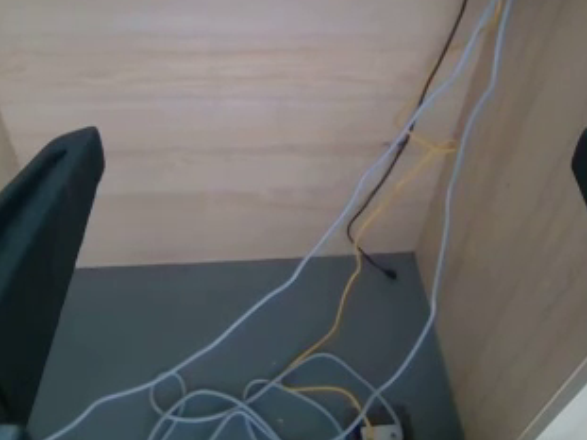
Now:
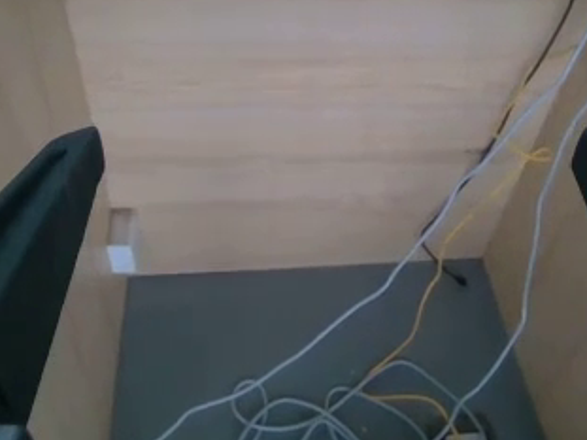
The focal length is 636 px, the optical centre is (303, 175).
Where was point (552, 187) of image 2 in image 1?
[459, 179]
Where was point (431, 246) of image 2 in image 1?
[356, 240]
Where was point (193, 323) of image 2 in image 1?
[117, 315]
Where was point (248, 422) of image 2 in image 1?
[164, 412]
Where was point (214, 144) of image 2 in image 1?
[125, 136]
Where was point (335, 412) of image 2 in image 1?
[251, 404]
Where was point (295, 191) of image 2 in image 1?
[214, 183]
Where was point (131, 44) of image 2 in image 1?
[27, 35]
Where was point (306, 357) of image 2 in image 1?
[228, 349]
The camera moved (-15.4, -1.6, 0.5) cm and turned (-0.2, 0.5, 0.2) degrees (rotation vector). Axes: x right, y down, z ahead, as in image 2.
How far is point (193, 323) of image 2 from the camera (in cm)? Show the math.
In image 1: (117, 315)
Lens distortion: small
Corrected for the turn = (117, 315) rotated by (0.2, -0.5, -0.2) degrees = (112, 314)
Parallax in x = 112 - 193 = -81 px
Pixels from centre = 112 - 303 = -191 px
Depth = (focal length × move right - pixels from centre × move ahead) / parallax = (636 × (-15.4) - (-191) × 0.5) / (-81) = (-9794.4 - (-95.5)) / (-81) = -9698.9 / (-81) = 119.7 cm
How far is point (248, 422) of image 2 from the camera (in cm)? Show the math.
In image 1: (164, 412)
Lens distortion: small
Corrected for the turn = (164, 412) rotated by (0.2, -0.5, -0.2) degrees = (159, 410)
Parallax in x = 159 - 248 = -89 px
Pixels from centre = 159 - 303 = -144 px
Depth = (focal length × move right - pixels from centre × move ahead) / parallax = (636 × (-15.4) - (-144) × 0.5) / (-89) = (-9794.4 - (-72)) / (-89) = -9722.4 / (-89) = 109.2 cm
